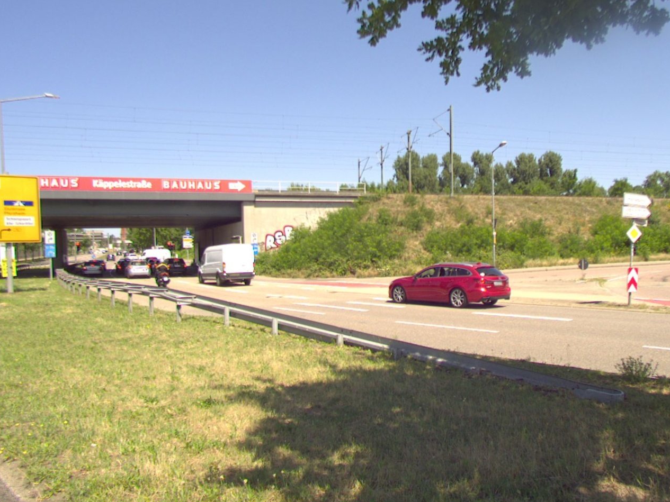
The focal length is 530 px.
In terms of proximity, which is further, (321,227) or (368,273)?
(321,227)

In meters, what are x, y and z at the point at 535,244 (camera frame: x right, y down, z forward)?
(15.84, -0.52, 40.60)

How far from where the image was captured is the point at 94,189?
42.8 meters

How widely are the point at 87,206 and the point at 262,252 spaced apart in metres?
14.3

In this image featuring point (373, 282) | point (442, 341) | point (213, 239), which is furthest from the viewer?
point (213, 239)

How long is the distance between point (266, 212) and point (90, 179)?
44.5ft

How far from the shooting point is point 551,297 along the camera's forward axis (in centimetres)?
2010

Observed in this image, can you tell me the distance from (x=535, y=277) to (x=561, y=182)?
124 feet

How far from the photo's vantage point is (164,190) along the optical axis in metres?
44.0

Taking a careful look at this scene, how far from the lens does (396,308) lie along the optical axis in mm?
17635

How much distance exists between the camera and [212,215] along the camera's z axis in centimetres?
4701

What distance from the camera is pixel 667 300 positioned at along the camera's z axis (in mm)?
18486

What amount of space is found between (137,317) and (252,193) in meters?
32.6

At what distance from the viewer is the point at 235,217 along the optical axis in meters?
47.4

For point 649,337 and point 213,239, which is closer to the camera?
point 649,337

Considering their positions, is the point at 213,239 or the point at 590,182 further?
the point at 590,182

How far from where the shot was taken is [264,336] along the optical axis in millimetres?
9946

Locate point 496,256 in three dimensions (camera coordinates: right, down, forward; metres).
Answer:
(11.97, 0.39, 38.34)

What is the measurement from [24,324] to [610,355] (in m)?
13.3

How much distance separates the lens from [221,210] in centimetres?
4719

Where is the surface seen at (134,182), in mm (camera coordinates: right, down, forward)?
(-15780, -5290, 43518)

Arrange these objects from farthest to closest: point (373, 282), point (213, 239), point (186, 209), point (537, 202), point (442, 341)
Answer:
1. point (213, 239)
2. point (537, 202)
3. point (186, 209)
4. point (373, 282)
5. point (442, 341)

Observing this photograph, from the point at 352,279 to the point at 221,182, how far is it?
15231 mm
